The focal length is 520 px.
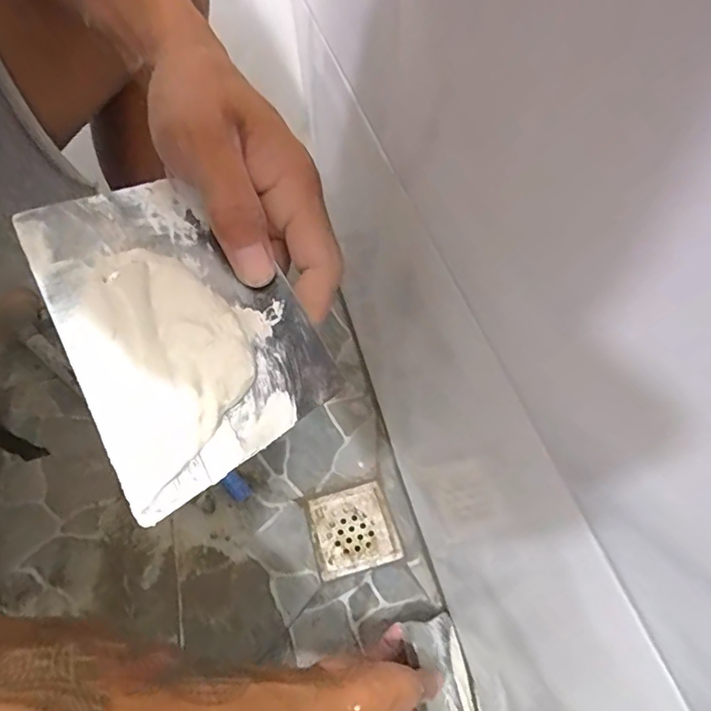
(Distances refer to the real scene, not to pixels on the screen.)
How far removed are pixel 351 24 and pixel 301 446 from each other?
462 mm

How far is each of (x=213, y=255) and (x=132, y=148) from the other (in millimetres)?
231

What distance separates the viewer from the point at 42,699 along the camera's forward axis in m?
0.240

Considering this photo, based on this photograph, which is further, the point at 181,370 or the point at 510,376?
the point at 510,376

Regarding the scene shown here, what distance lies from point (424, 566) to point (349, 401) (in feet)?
0.748

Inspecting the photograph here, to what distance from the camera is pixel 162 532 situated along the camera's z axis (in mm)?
591

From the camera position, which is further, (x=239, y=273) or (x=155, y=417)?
(x=239, y=273)

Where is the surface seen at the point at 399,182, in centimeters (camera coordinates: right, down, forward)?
(2.7, -10.9, 33.7)

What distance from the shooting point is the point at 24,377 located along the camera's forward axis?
0.702 m

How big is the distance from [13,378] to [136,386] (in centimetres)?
63.7

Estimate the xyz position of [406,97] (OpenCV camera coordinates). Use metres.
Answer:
(0.027, -0.140, 0.292)

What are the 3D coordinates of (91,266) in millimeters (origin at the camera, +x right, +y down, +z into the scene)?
(-111, -37, 214)

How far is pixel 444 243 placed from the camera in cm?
28.9

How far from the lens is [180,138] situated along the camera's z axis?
0.202 m

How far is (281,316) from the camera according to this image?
0.219m

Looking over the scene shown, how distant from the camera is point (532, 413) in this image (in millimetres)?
228

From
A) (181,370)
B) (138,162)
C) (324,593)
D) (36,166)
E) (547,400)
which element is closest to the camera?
(181,370)

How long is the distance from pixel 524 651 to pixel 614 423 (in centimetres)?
21.1

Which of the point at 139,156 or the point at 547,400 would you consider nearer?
the point at 547,400

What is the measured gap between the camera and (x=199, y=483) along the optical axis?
0.192m

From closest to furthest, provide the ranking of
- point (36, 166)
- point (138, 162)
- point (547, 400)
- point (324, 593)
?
point (547, 400)
point (36, 166)
point (138, 162)
point (324, 593)

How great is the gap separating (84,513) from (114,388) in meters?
0.516

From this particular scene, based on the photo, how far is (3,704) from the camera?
22.7 centimetres
